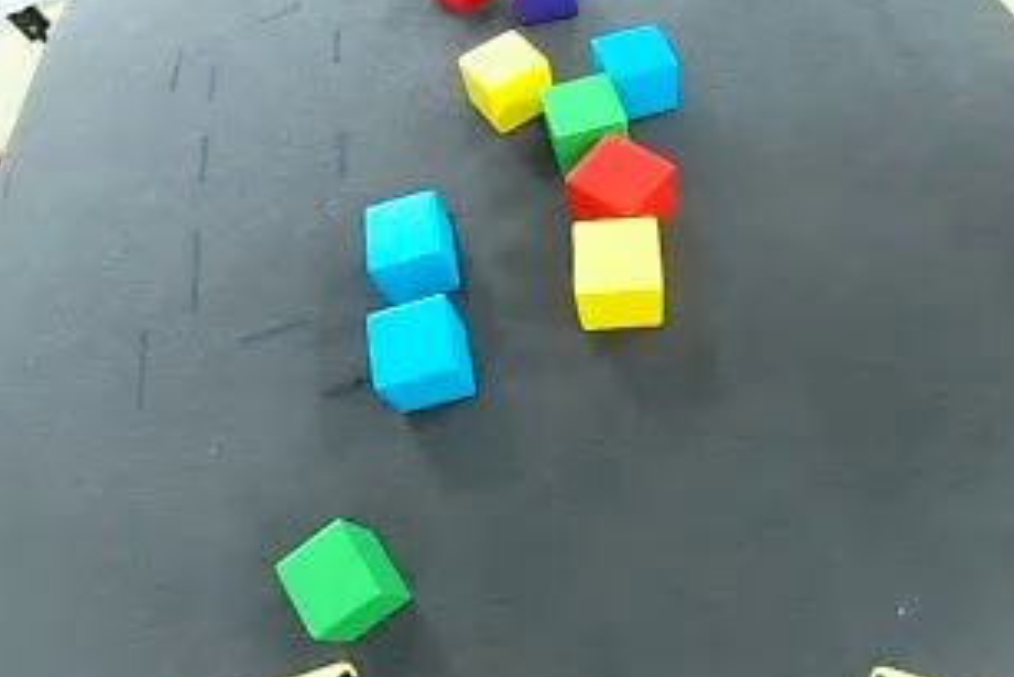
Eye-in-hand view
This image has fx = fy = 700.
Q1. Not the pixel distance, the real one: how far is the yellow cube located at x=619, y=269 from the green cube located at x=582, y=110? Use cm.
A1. 7.7 centimetres.

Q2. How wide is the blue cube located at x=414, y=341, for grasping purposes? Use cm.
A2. 3.5 centimetres.

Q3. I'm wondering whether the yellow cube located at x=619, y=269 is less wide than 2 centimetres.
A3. No.

